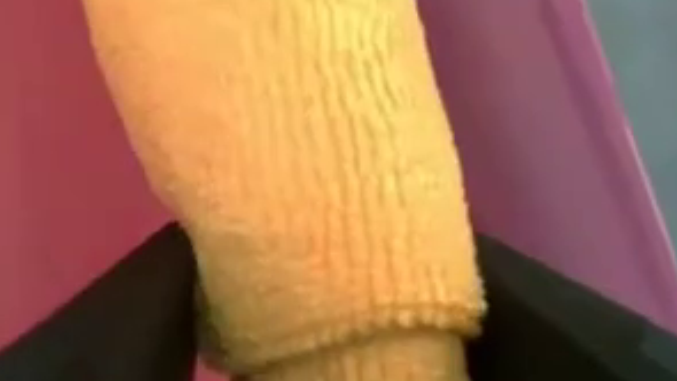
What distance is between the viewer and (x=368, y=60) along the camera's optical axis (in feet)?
0.304

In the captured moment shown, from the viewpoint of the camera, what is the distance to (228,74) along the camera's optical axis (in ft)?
0.300

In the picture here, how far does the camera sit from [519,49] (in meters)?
0.192

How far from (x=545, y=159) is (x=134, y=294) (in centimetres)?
13.1

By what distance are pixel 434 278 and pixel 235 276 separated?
0.024 meters

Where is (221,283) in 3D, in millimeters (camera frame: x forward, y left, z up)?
(92, 15, -11)

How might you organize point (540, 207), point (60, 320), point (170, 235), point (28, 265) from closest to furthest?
point (60, 320) < point (170, 235) < point (28, 265) < point (540, 207)

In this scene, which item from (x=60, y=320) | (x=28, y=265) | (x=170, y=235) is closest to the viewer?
(x=60, y=320)

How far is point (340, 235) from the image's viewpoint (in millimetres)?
88

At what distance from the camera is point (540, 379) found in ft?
0.262

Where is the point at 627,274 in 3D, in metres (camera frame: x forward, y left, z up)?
(0.177, -0.063, -0.018)

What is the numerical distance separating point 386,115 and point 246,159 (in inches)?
0.70

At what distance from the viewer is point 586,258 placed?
181 millimetres

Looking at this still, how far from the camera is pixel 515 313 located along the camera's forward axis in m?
0.085

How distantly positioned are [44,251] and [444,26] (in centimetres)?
11.7

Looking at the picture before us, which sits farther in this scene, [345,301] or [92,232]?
[92,232]

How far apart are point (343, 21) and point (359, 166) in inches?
0.72

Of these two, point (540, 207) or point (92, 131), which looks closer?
point (92, 131)

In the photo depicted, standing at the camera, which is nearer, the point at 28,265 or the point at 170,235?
the point at 170,235

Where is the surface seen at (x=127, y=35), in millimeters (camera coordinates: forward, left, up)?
(96, 28, 21)

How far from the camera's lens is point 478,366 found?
0.094 m

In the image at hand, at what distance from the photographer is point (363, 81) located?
3.61 inches
